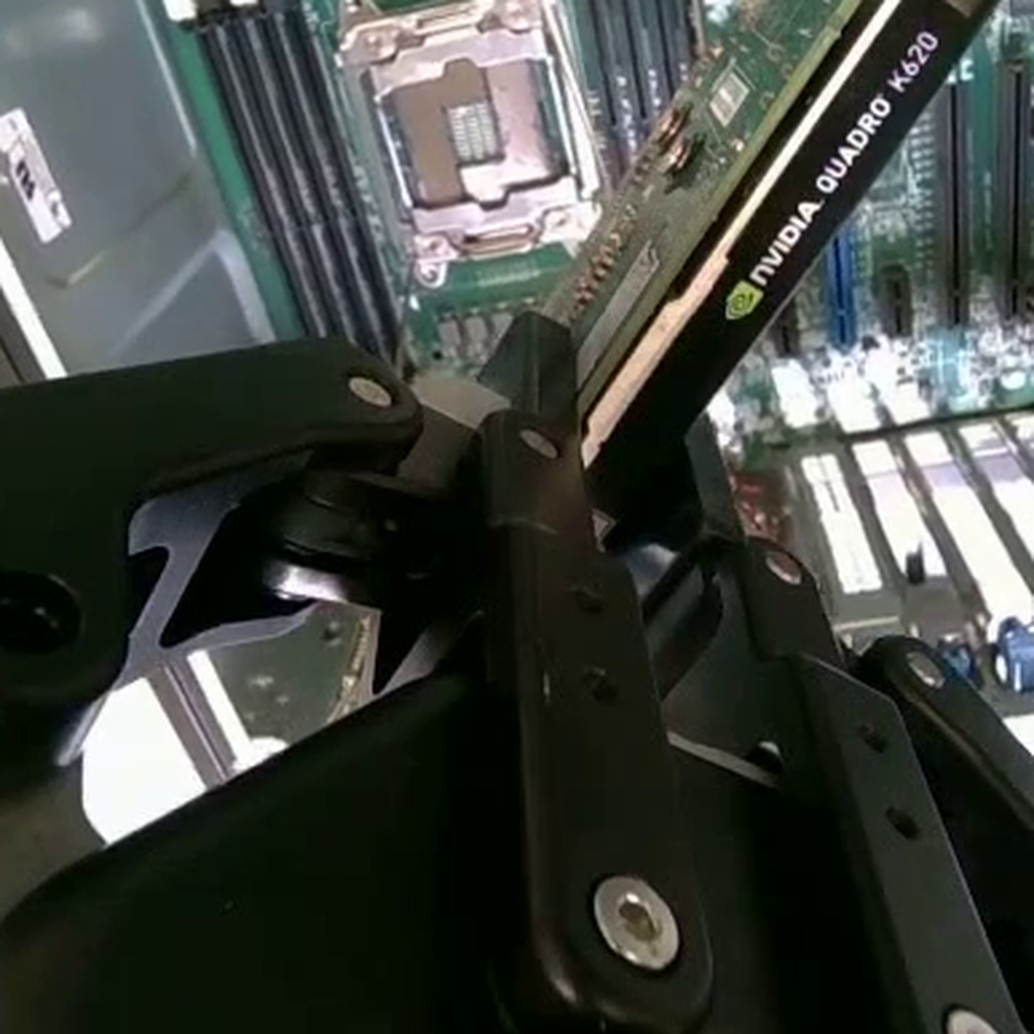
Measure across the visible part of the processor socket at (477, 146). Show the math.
Physical span: about 8.4 cm
Opposite edges: (444, 3), (503, 253)
Span in pixels = sqrt((503 - 444)^2 + (253 - 3)^2) = 257 px
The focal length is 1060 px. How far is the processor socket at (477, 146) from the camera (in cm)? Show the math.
Distance from the camera = focal length * physical span / span in pixels = 1060 * 8.4 / 257 = 34.6 cm
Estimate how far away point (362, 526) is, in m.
0.106
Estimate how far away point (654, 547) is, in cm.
13.5
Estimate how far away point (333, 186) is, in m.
0.366
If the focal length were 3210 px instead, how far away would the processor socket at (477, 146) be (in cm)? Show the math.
Distance from the camera = focal length * physical span / span in pixels = 3210 * 8.4 / 257 = 104.9 cm
